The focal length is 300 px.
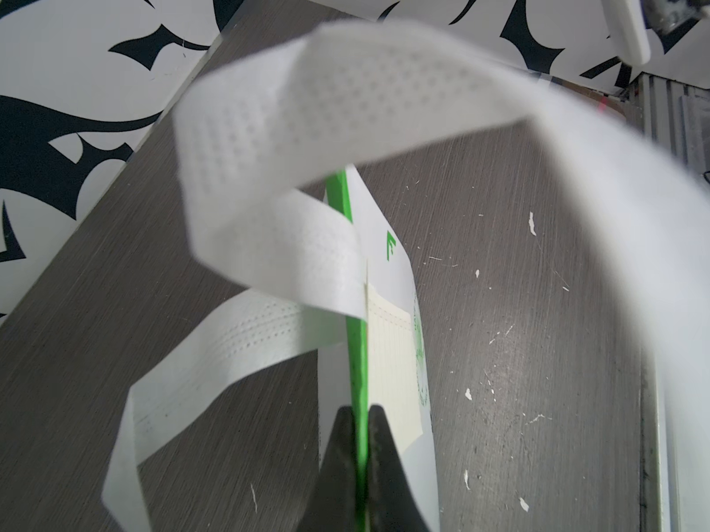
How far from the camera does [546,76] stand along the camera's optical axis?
0.54 metres

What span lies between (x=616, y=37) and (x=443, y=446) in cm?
33.4

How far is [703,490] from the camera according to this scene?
319 millimetres

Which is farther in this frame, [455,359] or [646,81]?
[646,81]

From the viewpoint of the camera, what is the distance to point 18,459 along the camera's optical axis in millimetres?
295

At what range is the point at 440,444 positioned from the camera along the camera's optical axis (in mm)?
319

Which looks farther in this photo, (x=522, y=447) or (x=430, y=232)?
(x=430, y=232)

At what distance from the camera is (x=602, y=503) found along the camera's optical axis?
309mm

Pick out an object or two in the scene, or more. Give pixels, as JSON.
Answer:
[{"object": "looped handles", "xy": [336, 92]}]

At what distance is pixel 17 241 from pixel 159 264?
0.15 m

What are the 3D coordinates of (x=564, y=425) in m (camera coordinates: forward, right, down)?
(0.330, 0.229, 0.163)

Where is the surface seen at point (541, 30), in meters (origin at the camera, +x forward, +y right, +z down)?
(0.514, 0.331, -0.394)

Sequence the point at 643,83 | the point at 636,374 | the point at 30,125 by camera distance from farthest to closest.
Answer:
the point at 643,83 > the point at 636,374 > the point at 30,125

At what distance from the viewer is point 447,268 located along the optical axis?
15.01 inches

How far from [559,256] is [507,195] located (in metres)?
0.10

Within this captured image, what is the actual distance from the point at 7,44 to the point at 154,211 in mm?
185

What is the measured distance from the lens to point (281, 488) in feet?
0.98

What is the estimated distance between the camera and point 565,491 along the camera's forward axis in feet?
1.02
